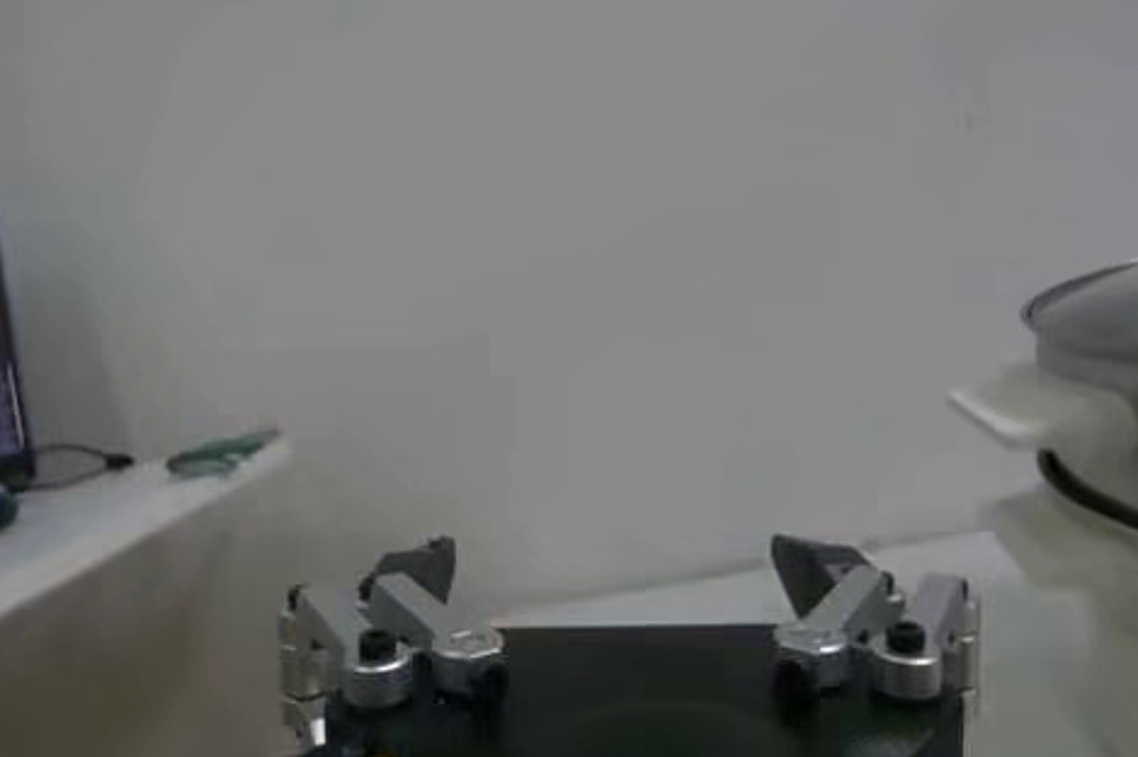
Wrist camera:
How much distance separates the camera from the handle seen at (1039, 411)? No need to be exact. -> Approximately 315 millimetres.
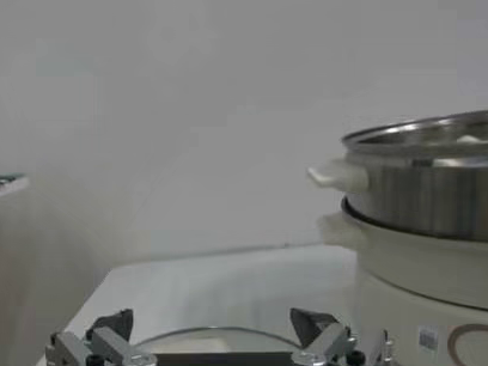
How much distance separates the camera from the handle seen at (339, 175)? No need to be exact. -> Approximately 377 millimetres.
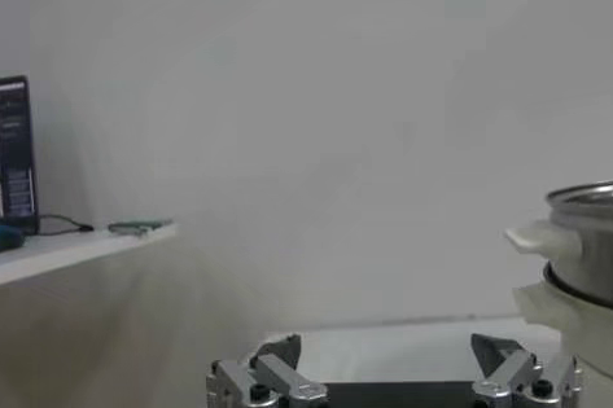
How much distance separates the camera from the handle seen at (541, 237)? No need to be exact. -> Approximately 341 millimetres.
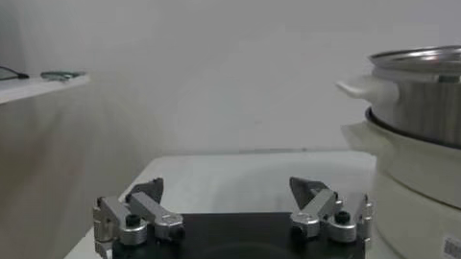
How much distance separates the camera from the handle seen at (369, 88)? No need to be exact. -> Approximately 331 millimetres.
